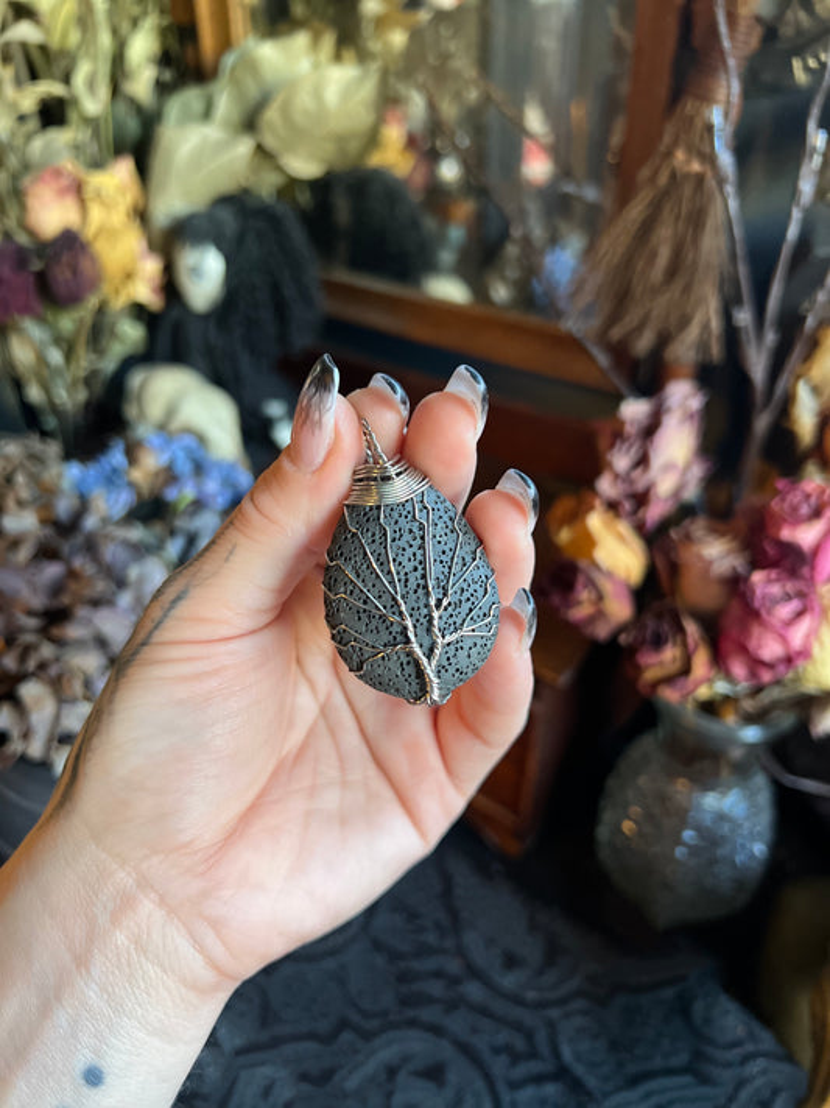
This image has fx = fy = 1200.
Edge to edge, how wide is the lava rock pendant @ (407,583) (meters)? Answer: 0.037 m
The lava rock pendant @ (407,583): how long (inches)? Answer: 2.5 in
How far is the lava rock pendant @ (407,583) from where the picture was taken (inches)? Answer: 10.2 in
